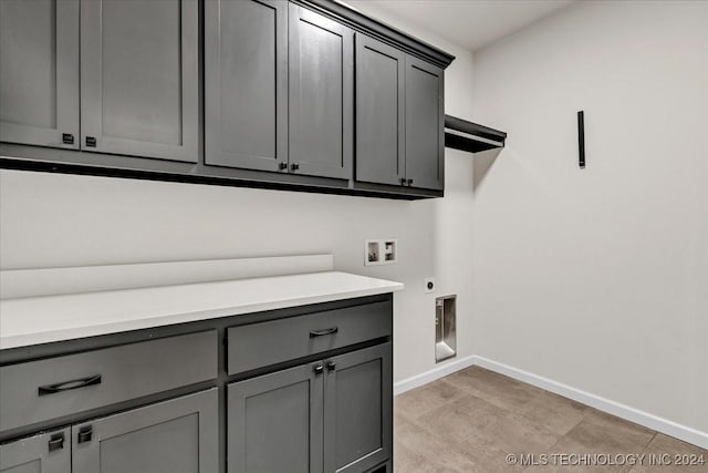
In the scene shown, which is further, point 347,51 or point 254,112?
point 347,51

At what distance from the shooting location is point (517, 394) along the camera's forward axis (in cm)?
251

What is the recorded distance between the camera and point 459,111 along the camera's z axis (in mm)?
2939

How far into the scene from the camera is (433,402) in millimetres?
2414

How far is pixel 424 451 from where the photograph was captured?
1891mm

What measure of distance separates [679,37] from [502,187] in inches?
51.0

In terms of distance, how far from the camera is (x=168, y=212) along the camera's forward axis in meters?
1.64

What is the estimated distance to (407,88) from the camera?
2.05 metres

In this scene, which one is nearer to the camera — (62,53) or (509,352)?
(62,53)

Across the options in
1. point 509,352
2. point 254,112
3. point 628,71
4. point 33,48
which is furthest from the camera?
point 509,352

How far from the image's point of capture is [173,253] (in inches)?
65.2

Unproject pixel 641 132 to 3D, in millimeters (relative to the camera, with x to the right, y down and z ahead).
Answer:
(1728, -626, 2113)

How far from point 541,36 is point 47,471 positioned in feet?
11.4

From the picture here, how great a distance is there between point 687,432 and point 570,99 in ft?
6.95

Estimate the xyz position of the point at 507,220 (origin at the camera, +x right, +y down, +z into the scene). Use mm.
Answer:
(1231, -124, 2820)

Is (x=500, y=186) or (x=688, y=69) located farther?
(x=500, y=186)

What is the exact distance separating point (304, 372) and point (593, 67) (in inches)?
102

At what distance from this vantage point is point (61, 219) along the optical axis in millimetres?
1407

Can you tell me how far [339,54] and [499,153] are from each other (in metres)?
1.69

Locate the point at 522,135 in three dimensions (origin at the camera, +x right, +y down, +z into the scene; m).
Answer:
(1.30, -0.78, 2.71)

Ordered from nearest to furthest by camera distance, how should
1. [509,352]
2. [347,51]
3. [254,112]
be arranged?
[254,112]
[347,51]
[509,352]

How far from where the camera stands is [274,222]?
1.96m

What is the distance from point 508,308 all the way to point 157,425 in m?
2.55
